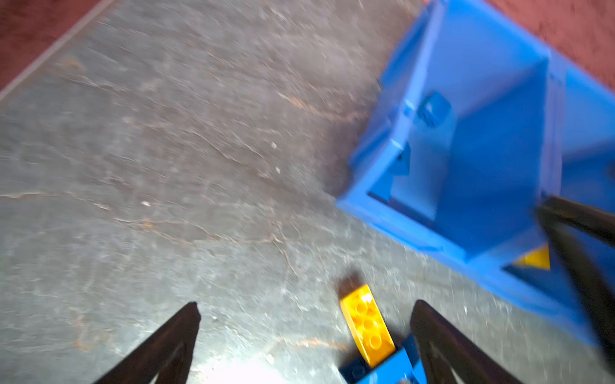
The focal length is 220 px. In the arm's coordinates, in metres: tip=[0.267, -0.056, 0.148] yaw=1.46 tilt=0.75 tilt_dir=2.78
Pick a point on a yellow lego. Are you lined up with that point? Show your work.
Yellow lego: at (359, 308)
Going straight down, the gripper lands at: (272, 277)
Gap right in the picture ~ 0.089 m
Gap up in the picture ~ -0.029 m
Picture right, in the arm's axes = (cos(yaw), sin(yaw)) = (cos(1.46), sin(1.46)) = (0.111, 0.994)
Picture up, in the arm's axes = (-sin(yaw), cos(yaw)) = (-0.994, 0.111)
Move = gap right * picture right + gap up * picture up = 0.089 * (0.111, 0.994) + (-0.029) * (-0.994, 0.111) = (0.039, 0.085) m
New position = tip + move = (0.267, -0.056) + (0.039, 0.085) = (0.306, 0.029) m
Length of the move = sqrt(0.039**2 + 0.085**2) = 0.094 m
Lined up (within 0.02 m)? 0.094 >= 0.02, so no
